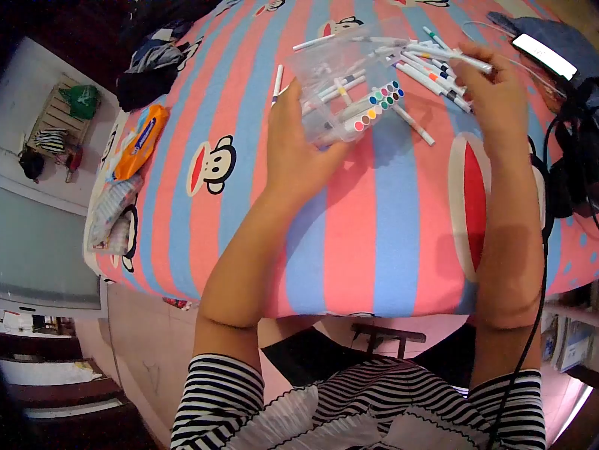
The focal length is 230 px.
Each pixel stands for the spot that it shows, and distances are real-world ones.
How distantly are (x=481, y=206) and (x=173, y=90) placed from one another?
73.1 centimetres

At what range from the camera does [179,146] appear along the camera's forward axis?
410 mm

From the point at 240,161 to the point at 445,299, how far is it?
36.0cm

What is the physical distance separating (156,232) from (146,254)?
0.06 meters

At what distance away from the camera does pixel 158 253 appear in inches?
15.04

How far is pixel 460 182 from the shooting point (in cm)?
22.8

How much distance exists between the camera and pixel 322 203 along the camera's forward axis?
0.964 feet

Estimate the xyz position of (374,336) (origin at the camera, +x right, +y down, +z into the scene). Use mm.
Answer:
(270, 413, 748)

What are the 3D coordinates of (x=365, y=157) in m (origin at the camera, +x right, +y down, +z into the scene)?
(0.083, -0.085, 0.277)

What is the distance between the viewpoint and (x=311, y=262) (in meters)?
0.29

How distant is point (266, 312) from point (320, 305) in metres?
0.09

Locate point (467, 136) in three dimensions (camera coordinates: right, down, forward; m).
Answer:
(0.221, -0.119, 0.230)

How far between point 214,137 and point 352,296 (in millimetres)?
351

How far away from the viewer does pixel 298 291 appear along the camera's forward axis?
0.30 meters

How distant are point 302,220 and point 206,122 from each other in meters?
0.29

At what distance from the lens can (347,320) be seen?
87.8 centimetres

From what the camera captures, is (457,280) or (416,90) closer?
(457,280)

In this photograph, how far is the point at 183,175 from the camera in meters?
0.38

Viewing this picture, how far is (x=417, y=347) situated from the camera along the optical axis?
0.69 meters
